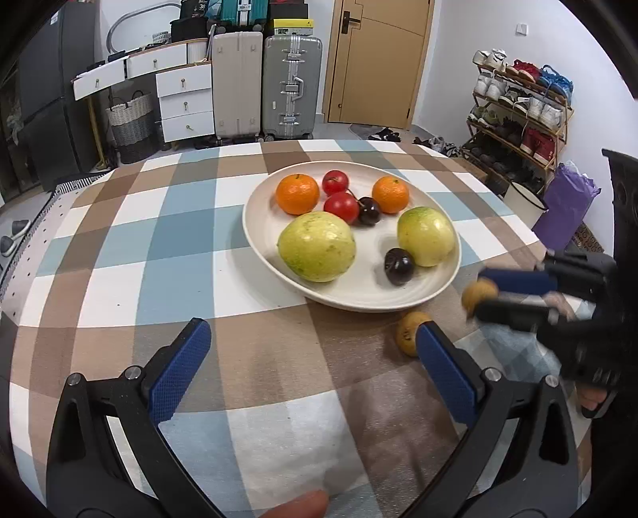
Q: Answer this for the image: the spot at pixel 136,147 closer to the camera than the spot at pixel 179,62?
A: no
Q: From this vantage point, how far off is the spot at pixel 217,75? [metres]
A: 1.38 metres
Q: Taking 1.1 metres as the threshold, is the spot at pixel 351,138 beyond it from the camera?
A: yes
Q: nearer the camera? the spot at pixel 482,234 or the spot at pixel 488,265
A: the spot at pixel 488,265
Q: How far does the camera sit from the spot at pixel 502,115? [metres]
A: 1.35 metres
